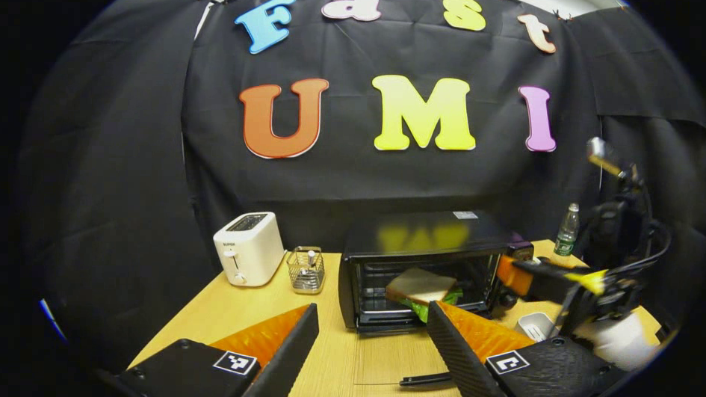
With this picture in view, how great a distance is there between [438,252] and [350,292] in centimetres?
16.6

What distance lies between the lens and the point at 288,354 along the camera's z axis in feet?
0.284

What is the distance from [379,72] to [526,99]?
22.94 inches

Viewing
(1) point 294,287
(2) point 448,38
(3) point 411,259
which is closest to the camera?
(3) point 411,259

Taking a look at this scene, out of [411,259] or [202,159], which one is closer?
[411,259]

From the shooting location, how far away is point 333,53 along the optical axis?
70.4 centimetres

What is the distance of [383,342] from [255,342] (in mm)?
377

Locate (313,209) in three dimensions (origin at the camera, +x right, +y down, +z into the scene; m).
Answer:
(-0.135, 0.042, 0.799)

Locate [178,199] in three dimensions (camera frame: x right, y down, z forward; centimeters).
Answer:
(-67.6, -0.1, 73.6)

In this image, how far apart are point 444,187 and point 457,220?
1.020ft

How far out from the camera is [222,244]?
521 mm

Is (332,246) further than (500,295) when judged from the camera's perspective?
Yes

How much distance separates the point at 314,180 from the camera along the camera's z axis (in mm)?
784

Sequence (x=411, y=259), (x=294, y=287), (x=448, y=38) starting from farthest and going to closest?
(x=448, y=38), (x=294, y=287), (x=411, y=259)

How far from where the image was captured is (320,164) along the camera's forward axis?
778mm

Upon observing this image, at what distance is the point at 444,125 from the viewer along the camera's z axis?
2.439ft

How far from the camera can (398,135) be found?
0.757m

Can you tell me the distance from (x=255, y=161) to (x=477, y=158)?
775 millimetres

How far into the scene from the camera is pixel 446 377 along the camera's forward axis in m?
0.253

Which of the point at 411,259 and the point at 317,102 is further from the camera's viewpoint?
the point at 317,102

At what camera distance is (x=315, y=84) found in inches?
28.82

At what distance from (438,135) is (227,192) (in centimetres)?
79.2

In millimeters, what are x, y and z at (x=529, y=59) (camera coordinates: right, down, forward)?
(724, -694, 633)
